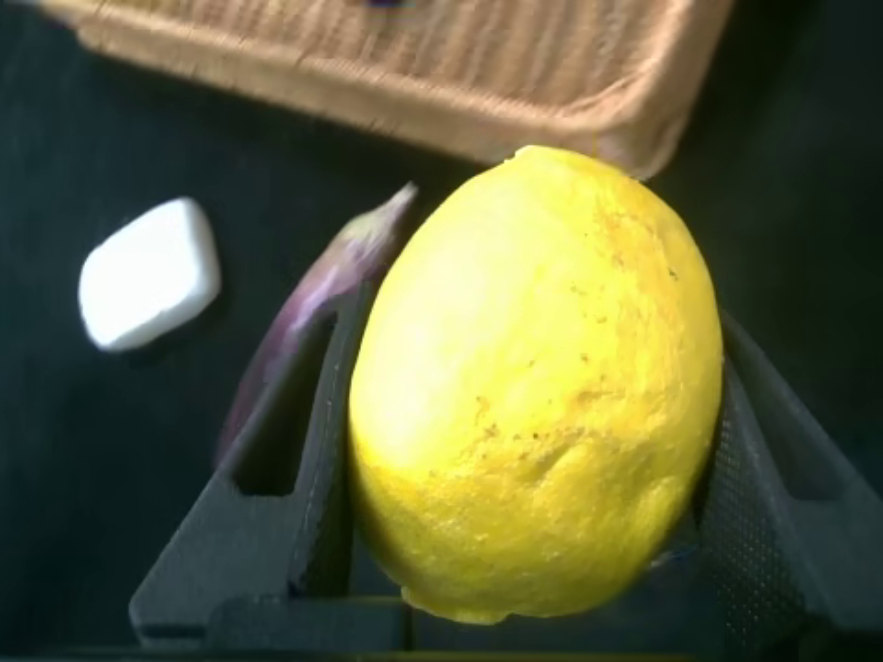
Operator: Looking at the yellow lemon at (528, 376), how wide is it? Report lengths in cm. Just the number.
Robot: 6.3
